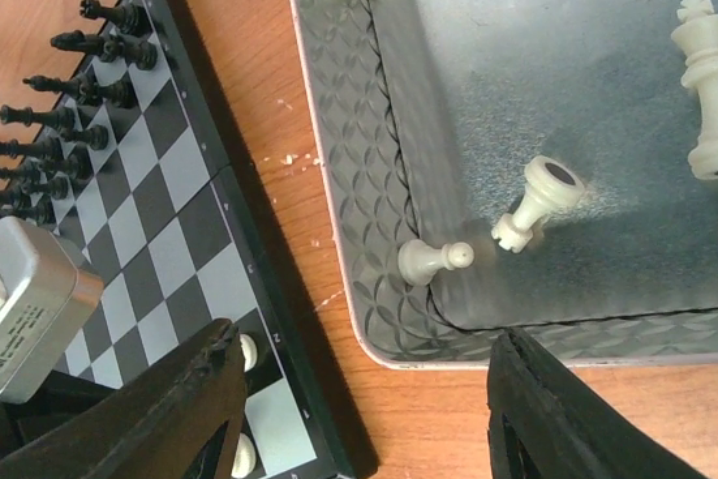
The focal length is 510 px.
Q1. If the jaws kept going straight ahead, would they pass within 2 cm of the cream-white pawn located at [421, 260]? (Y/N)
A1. N

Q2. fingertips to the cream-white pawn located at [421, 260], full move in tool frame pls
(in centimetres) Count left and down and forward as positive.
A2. [-1.6, 3.0, 6.6]

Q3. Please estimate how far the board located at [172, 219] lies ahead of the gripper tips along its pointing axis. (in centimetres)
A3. 14.7

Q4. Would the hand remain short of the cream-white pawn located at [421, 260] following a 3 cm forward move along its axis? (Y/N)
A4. Y

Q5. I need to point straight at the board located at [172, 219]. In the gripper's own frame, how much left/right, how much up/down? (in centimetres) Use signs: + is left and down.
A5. [10.1, 6.8]

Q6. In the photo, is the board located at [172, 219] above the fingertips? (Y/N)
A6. Y

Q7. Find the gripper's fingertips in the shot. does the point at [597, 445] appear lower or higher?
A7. lower

